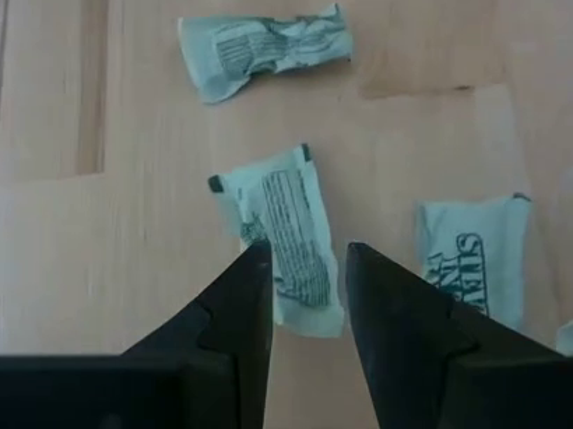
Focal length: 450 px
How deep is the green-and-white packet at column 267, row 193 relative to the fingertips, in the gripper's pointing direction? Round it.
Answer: 0.03 metres.
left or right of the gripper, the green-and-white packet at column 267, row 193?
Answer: Left.
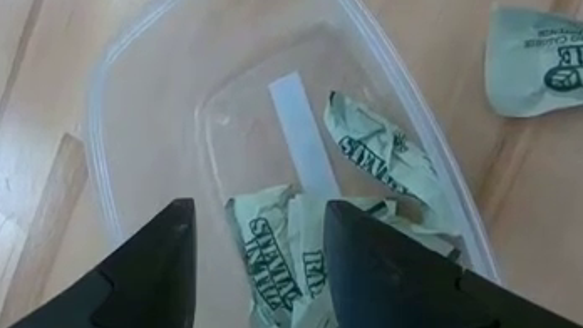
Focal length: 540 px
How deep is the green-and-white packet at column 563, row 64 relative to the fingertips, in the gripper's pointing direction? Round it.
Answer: 0.04 metres.
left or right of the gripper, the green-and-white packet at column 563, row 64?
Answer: Right.
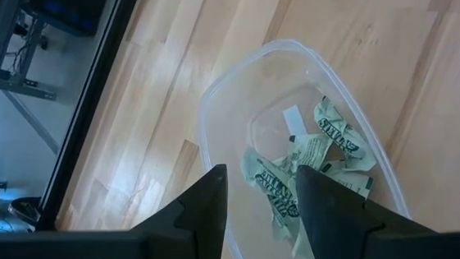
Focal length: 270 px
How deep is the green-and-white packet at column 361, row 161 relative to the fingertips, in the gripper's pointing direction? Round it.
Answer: 0.04 metres.
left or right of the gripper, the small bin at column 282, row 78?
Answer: Right.
